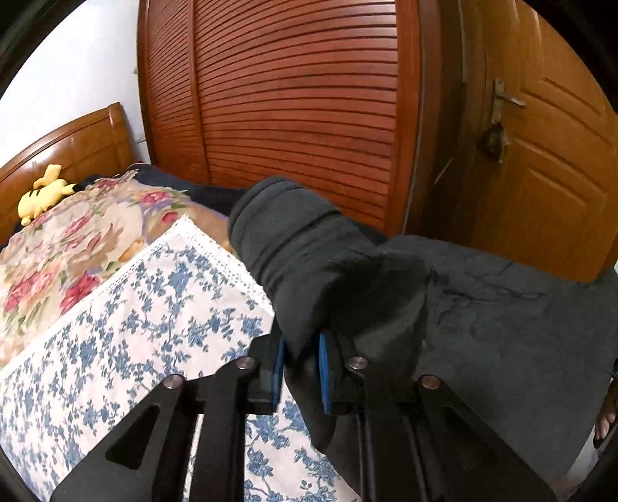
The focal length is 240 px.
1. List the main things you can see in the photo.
dark garment, bed, floral bedding, yellow plush toy, wardrobe, door
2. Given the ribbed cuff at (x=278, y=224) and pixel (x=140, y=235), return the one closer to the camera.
The ribbed cuff at (x=278, y=224).
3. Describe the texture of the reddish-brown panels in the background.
horizontal slats, like louvres
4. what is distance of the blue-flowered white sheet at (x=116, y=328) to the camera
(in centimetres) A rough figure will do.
30 cm.
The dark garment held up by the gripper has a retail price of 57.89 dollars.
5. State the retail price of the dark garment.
57.89 dollars
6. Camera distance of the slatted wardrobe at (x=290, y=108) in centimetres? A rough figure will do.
43 cm.
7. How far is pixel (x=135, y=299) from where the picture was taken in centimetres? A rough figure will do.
35 cm.
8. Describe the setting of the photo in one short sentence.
It is a bedroom with a made-up sleeping area beside wooden furniture.
